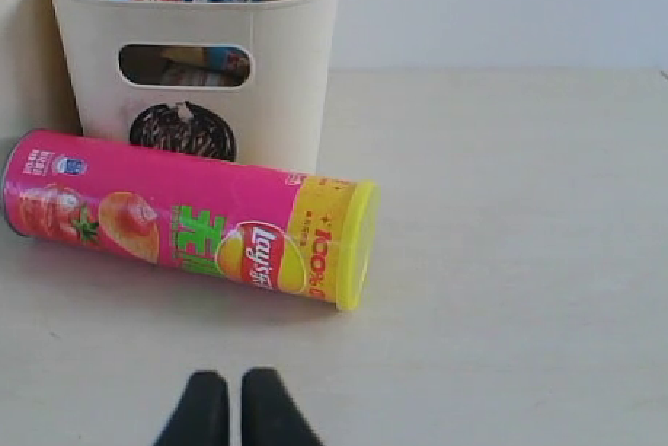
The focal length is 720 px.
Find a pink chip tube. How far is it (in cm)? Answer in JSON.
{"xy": [192, 217], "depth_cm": 38.3}
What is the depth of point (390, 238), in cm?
45.4
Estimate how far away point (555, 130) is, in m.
0.567
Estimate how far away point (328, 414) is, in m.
0.340
